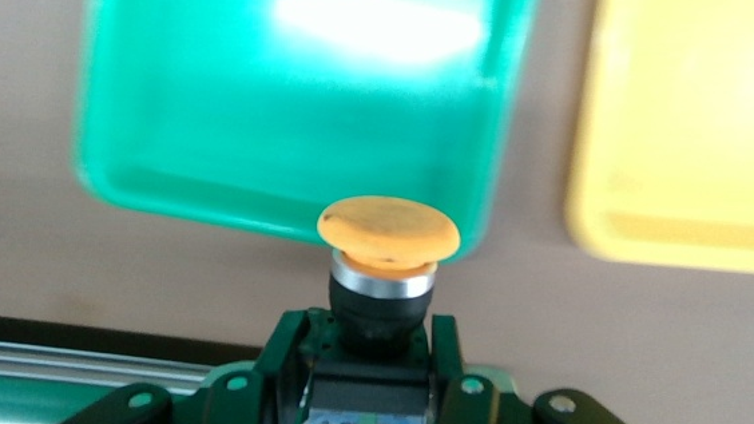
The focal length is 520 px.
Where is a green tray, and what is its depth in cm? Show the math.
Location: (314, 0)
Edge pixels: (90, 9), (523, 44)
Size in pixels = sqrt((523 - 90)^2 + (44 - 9)^2) = 434 px
Actual size: about 25.6 cm
Distance = focal length * actual size / size in pixels = 520 * 25.6 / 434 = 30.7 cm
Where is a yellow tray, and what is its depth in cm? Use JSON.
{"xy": [701, 167], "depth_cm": 34.9}
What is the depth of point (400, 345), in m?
0.141
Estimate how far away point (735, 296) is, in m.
0.369
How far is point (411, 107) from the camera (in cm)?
33.8
